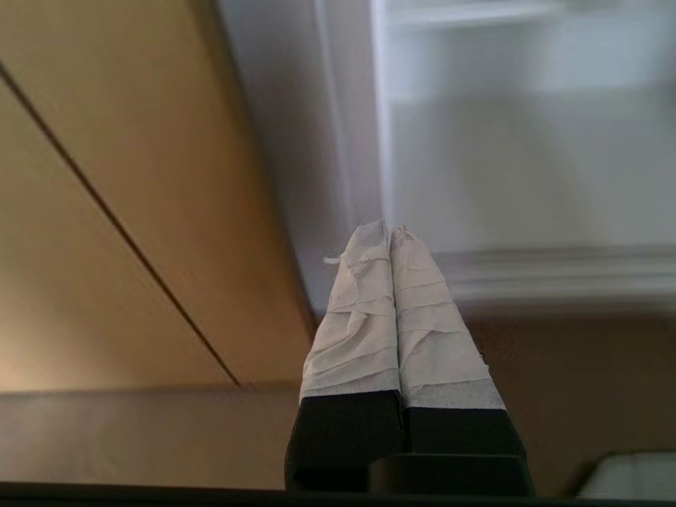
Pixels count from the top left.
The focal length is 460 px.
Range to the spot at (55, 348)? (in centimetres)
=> 67.4 cm
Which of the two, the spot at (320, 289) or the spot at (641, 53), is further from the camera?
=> the spot at (641, 53)
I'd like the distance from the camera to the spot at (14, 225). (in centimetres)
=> 45.6 cm
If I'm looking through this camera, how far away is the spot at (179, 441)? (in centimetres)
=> 74.0 cm
